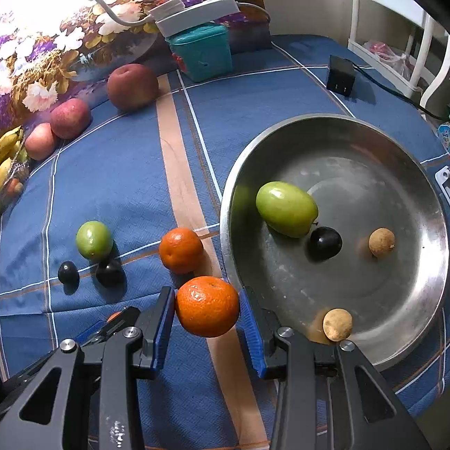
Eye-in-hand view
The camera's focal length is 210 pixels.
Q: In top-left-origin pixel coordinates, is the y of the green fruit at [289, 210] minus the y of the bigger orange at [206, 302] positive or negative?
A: negative
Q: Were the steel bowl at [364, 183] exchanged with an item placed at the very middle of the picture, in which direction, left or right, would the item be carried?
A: right
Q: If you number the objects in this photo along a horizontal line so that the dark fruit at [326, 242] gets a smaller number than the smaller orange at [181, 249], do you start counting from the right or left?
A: right
